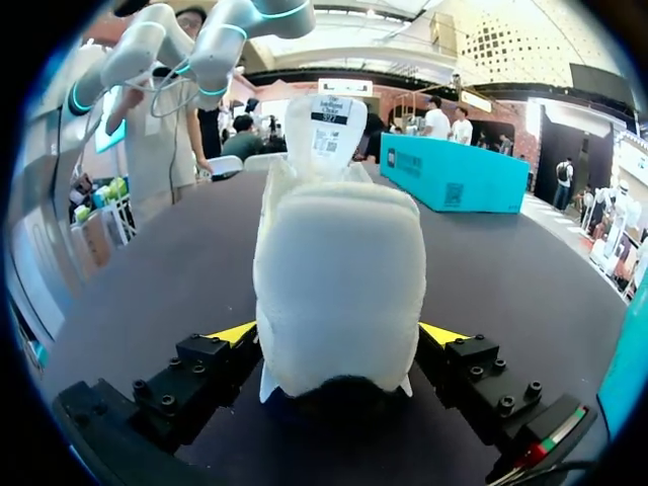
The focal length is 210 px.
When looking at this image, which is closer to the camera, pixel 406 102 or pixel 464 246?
pixel 464 246

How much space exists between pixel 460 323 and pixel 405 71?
25.163 ft

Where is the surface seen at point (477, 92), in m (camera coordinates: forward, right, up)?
(3.929, 4.065, 4.568)

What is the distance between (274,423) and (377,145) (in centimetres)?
198.4

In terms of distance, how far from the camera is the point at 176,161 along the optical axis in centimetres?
66.1

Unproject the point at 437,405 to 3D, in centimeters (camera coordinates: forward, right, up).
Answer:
(9.7, 6.3, -9.9)

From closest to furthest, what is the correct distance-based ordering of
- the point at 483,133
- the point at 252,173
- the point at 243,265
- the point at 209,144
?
the point at 243,265 → the point at 252,173 → the point at 209,144 → the point at 483,133

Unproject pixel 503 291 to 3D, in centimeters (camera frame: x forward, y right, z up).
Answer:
(18.3, 18.6, -4.7)

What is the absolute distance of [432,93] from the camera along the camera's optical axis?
4.982 metres

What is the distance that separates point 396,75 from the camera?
491.6 cm

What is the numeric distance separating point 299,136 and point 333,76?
7195 millimetres

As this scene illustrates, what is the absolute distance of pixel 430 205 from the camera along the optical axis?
1.283 ft

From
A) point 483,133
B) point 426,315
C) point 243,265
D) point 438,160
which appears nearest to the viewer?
point 426,315

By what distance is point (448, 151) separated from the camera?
31.7 cm

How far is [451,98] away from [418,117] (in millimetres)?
2867

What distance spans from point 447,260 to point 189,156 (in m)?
1.024

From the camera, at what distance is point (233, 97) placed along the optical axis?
13.034 ft

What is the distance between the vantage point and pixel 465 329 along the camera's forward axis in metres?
0.149

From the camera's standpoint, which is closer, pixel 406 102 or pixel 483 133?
pixel 483 133

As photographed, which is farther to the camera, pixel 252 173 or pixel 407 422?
pixel 252 173

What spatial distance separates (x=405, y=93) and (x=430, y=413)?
7.524 metres

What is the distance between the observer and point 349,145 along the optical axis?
0.556ft

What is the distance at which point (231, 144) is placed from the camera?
5.172 feet
